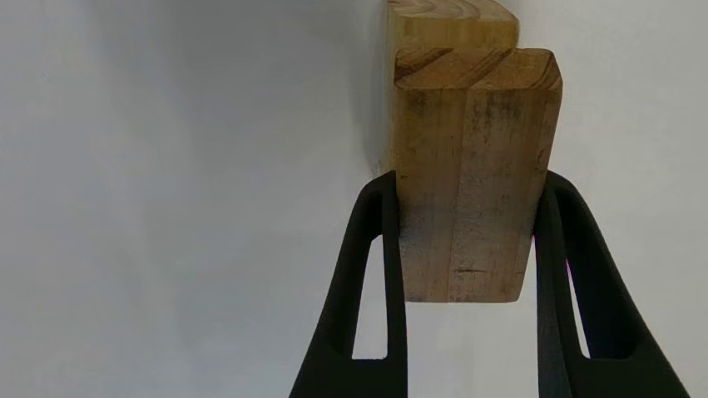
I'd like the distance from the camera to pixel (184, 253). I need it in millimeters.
204 mm

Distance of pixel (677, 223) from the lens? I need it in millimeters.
202 mm

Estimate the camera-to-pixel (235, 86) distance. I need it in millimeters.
177 mm

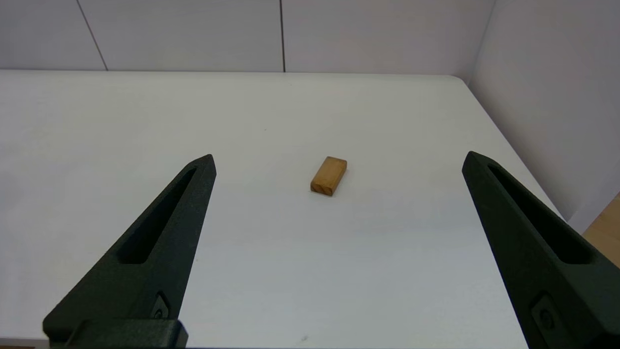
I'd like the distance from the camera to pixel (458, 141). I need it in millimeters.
469 mm

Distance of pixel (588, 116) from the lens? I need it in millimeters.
365 mm

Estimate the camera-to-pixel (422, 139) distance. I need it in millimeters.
472 mm

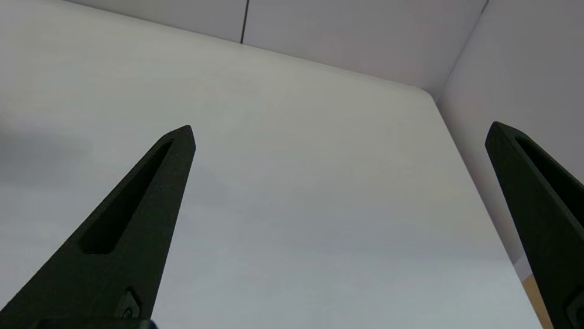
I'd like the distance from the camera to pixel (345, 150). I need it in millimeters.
474 mm

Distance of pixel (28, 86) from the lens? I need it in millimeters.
425 mm

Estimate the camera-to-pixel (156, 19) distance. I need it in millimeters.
621 mm

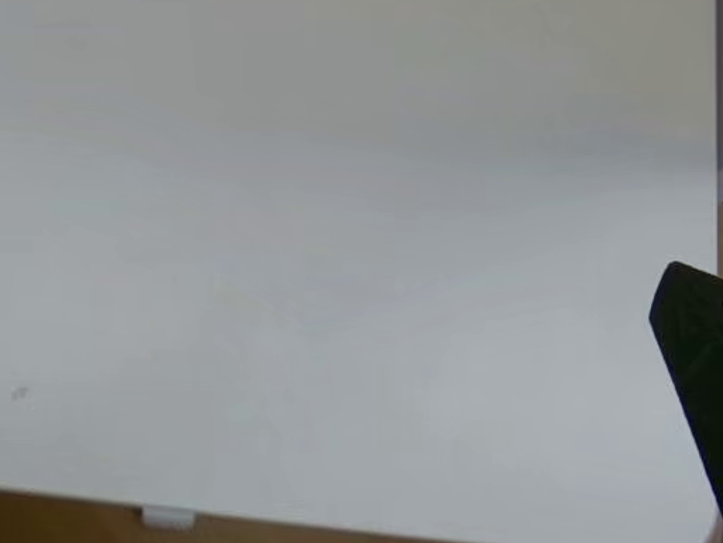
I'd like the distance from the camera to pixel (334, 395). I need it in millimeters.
358 mm

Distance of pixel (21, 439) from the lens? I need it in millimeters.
305 mm

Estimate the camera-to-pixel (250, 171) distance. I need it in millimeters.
372 mm

